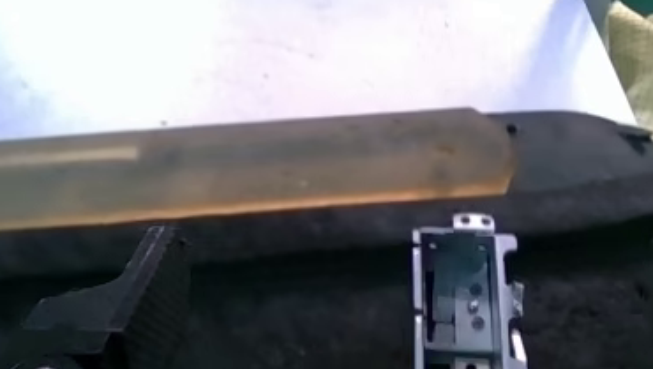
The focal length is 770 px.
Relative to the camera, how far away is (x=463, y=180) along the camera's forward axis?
11.67 inches

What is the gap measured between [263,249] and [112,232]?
5.5cm

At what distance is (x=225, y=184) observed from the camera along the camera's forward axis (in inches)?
11.70

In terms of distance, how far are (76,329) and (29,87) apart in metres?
0.266

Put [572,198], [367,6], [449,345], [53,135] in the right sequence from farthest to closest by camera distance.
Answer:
1. [367,6]
2. [53,135]
3. [572,198]
4. [449,345]

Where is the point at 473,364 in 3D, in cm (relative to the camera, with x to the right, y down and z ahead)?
(4.6, 5.6, 23.4)

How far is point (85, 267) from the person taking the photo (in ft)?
0.893

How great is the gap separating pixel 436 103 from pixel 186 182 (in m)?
0.122

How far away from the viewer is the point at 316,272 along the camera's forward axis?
0.274 meters

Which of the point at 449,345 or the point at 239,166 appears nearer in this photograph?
the point at 449,345

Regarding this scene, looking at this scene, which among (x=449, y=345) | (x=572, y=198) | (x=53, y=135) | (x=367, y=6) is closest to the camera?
(x=449, y=345)

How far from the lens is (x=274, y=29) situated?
0.386 meters

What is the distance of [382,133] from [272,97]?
6.5 centimetres

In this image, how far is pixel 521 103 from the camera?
35.1 cm

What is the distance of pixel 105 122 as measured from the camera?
342 mm

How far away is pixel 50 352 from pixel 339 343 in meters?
0.154

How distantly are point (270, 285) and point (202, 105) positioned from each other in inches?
4.38

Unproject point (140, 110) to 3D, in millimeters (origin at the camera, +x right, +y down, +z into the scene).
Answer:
(-82, -32, 348)

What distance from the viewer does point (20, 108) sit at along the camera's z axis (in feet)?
1.140

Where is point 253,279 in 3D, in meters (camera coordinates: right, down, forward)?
(-0.025, 0.034, 0.272)

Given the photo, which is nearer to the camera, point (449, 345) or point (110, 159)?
point (449, 345)

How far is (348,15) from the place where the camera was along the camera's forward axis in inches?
15.55

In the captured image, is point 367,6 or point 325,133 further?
point 367,6
